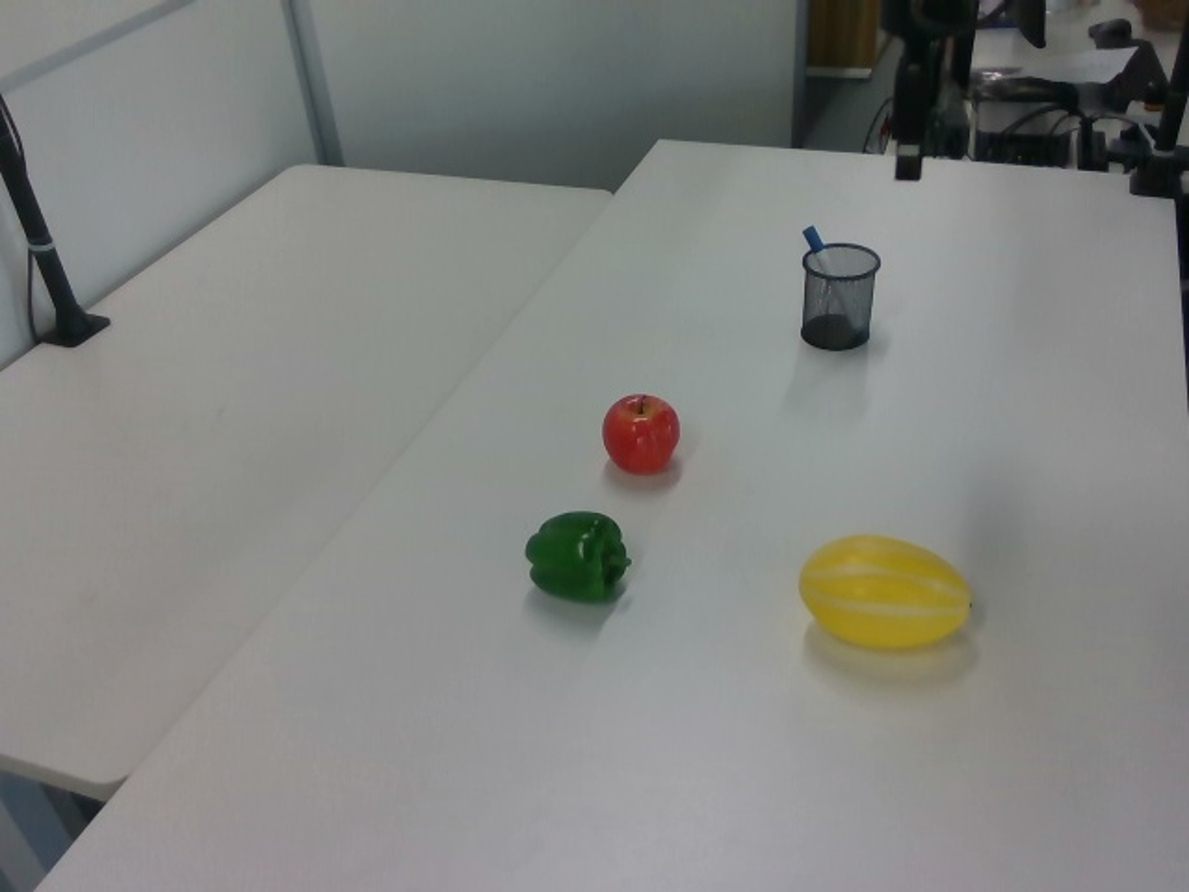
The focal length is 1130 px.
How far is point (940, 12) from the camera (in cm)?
88.3
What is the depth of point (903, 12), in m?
0.89
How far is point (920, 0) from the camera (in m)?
0.88
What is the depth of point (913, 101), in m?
0.90
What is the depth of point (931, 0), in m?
0.88
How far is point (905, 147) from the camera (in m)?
0.94
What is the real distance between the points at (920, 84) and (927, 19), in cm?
5.1
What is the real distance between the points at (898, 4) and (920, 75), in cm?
6.1
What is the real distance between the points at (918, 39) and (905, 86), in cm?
4.0
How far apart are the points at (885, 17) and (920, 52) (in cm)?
4.2
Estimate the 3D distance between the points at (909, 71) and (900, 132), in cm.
4.8
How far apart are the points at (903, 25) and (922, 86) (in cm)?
5.4
